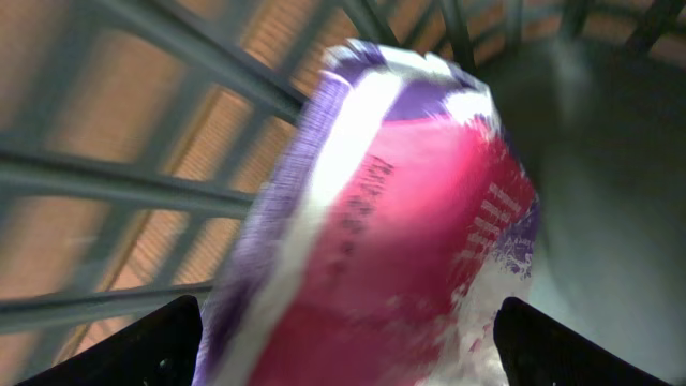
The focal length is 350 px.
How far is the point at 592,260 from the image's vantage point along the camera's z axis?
0.16 meters

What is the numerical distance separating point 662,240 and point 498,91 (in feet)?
0.34

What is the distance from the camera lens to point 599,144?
0.17 meters

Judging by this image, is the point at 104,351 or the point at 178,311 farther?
the point at 178,311

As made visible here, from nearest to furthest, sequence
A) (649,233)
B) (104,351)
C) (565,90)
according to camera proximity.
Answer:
1. (104,351)
2. (649,233)
3. (565,90)

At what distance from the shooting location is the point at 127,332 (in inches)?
2.80

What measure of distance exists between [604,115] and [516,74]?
4.7 centimetres

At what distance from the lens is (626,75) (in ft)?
0.55

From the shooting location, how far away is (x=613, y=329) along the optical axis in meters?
0.16

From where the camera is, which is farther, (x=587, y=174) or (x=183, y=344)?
(x=587, y=174)

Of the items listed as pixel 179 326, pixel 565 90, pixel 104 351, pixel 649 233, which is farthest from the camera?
pixel 565 90

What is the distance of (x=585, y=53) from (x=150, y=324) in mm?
215

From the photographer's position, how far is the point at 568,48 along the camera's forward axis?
17.5cm

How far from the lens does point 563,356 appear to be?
0.07 meters

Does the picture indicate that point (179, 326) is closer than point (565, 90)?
Yes

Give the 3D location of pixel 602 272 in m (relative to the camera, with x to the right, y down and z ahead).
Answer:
(0.121, 0.037, 0.162)

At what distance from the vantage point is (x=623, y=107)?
0.550 feet

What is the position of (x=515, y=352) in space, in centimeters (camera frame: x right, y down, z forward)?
(4.2, 3.9, 8.5)

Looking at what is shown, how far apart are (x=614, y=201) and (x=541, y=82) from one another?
0.228 feet

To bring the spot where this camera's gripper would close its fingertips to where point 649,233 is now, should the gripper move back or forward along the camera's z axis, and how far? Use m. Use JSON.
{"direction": "forward", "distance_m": 0.062}

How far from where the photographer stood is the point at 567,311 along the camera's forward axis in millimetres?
166

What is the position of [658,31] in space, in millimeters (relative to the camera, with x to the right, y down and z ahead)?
(142, -73, 156)

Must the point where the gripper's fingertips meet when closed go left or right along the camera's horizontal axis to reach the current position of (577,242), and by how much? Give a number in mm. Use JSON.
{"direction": "right", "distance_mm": 114}

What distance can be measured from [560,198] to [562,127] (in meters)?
0.04

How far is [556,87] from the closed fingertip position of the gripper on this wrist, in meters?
0.16

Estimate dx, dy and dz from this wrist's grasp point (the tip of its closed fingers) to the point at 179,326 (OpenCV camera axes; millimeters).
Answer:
(-41, 0, -8)
